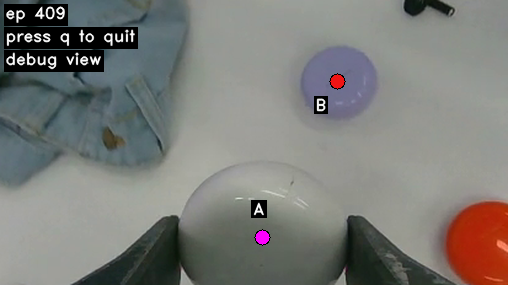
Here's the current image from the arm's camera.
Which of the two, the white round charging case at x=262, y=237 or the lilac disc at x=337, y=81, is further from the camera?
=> The lilac disc.
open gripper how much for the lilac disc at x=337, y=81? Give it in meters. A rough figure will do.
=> Approximately 0.05 meters.
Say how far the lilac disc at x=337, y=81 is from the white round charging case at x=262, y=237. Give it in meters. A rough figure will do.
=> Approximately 0.19 meters.
